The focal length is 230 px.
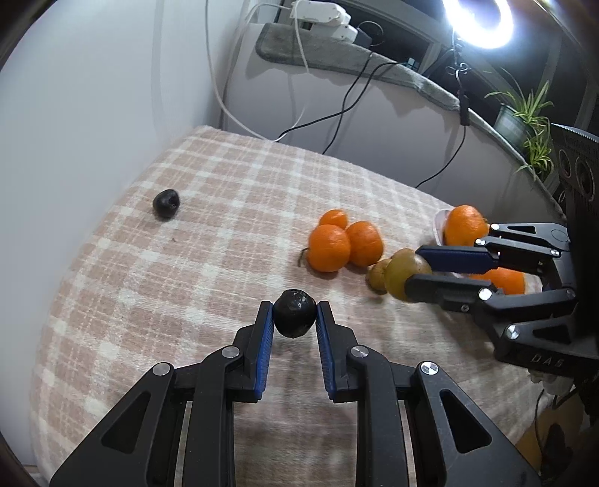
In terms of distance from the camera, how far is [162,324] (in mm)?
120

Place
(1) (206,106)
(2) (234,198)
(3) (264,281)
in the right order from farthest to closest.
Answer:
(1) (206,106), (2) (234,198), (3) (264,281)

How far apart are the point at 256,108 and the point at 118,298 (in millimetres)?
436

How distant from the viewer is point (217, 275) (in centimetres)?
15.5

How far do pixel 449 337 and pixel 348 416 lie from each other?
12.5 centimetres

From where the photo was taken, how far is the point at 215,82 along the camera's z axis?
31.9 centimetres

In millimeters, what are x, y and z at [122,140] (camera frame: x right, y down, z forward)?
(-163, -103, 154)

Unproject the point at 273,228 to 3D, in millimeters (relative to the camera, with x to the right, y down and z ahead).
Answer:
(-19, -18, 200)

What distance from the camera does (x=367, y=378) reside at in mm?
65

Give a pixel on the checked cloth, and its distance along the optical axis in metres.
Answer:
(210, 239), 0.174 metres

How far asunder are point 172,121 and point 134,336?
26.4 centimetres

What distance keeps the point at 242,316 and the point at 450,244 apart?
235mm

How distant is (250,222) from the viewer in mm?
198

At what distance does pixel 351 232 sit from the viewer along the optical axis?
0.616 ft

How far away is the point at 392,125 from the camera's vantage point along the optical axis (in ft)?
1.350

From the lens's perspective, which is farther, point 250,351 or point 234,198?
point 234,198

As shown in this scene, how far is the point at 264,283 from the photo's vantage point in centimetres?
16.1
